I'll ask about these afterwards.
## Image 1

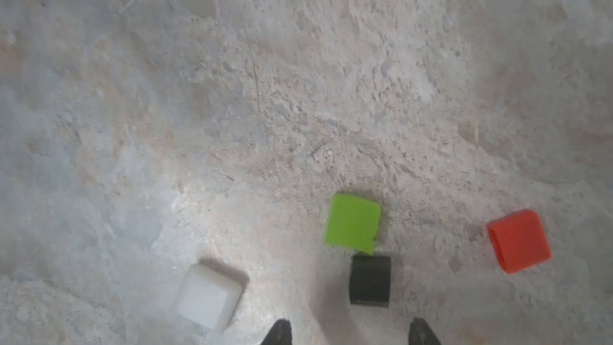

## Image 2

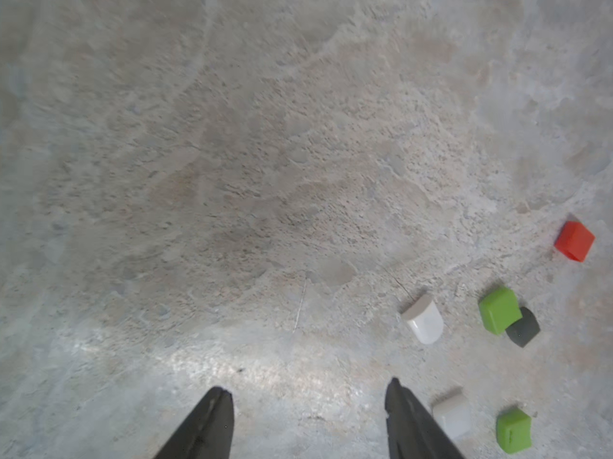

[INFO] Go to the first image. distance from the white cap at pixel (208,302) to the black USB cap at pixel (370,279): 0.063 metres.
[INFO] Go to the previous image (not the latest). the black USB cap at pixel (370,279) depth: 0.105 metres.
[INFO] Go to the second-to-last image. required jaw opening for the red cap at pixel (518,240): 0.018 metres.
